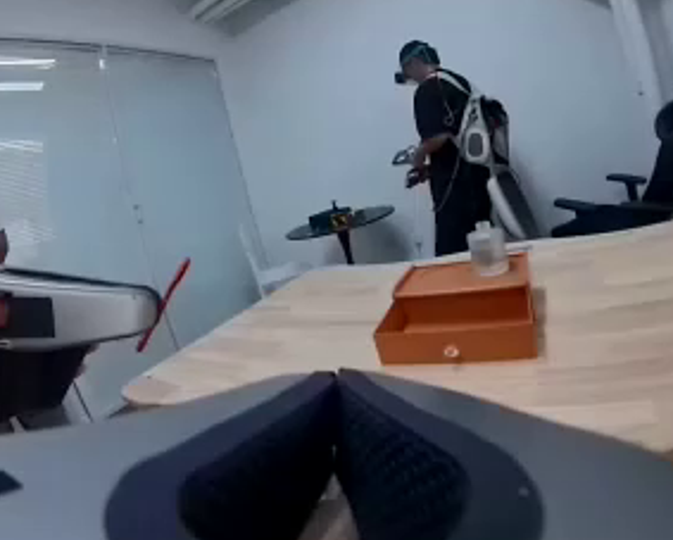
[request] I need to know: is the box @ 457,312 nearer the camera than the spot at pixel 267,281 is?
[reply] yes
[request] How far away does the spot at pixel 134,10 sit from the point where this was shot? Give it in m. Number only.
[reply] 2.0
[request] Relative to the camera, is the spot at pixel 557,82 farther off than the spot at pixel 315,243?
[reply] no
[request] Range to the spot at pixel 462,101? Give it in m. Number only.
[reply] 1.6
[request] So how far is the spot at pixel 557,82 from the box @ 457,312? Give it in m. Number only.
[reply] 2.1
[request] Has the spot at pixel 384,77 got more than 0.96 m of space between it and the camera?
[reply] yes
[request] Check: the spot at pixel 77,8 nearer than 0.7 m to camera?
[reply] no
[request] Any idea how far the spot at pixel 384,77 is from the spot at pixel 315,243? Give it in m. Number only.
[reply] 1.5
